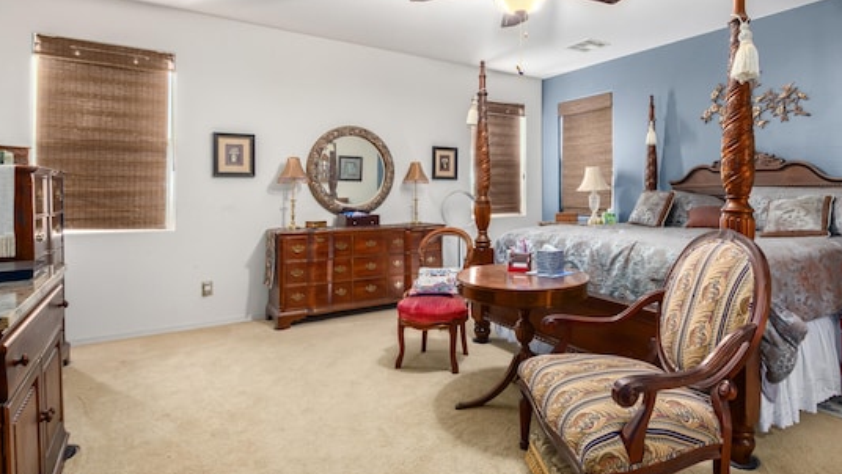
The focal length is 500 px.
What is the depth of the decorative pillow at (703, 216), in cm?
425.8
